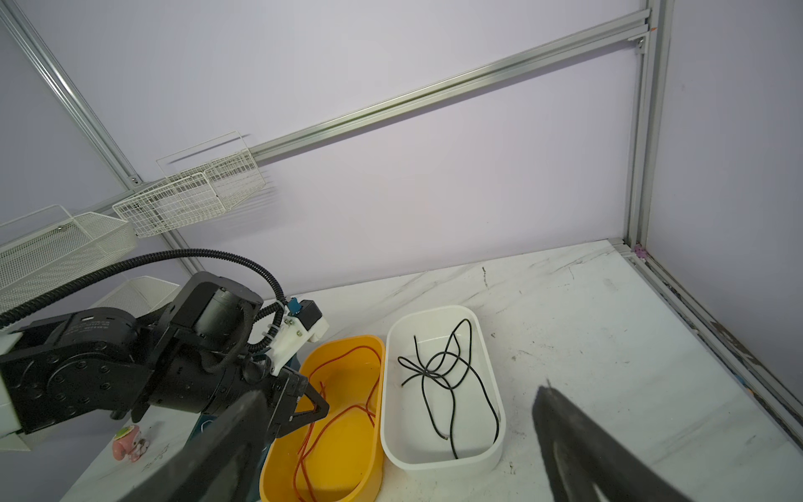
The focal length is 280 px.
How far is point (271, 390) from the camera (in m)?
0.313
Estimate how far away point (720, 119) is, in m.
0.393
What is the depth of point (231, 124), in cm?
64.9
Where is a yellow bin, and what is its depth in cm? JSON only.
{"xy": [344, 461], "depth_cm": 41.9}
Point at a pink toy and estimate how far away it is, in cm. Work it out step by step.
Location: (129, 443)
Edge pixels: (119, 431), (137, 459)
Size in the image = √((137 - 119)² + (459 - 431)²) = 33 px
Physical size ≈ 6.4 cm
Distance from the camera = focal length · physical size / size in the image = 280 · 6.4 / 33 = 54.3 cm
